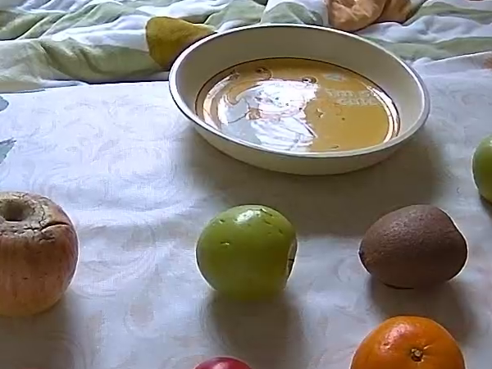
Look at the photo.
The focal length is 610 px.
Q: From the camera's view, which of the two is not the leftmost: the wrinkled apple seen at column 15, row 252 or the green apple seen at column 247, row 250? Return JSON.
A: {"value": "the green apple"}
Q: To centre the large orange seen at column 408, row 361 by trimming the frame, which side should I trim, left or right? Return JSON.
A: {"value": "left"}
Q: To avoid crossing, the arm entering from the image's right edge should take which object, the large orange seen at column 408, row 361 or the green apple seen at column 247, row 250? Return JSON.
A: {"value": "the large orange"}
Q: Suppose the arm on whichever side of the frame is closer handles the wrinkled apple seen at column 15, row 252. Is that the right-side arm? Return JSON.
A: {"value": "no"}
Q: Turning the image 90 degrees clockwise, in which half would the kiwi land, top or bottom? Return JSON.
A: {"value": "bottom"}
